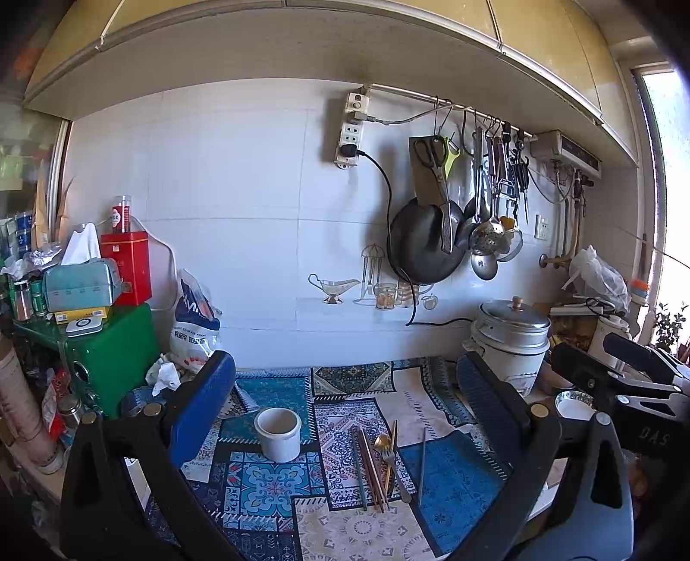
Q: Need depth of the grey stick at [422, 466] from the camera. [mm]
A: 441
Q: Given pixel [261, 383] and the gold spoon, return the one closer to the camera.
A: gold spoon
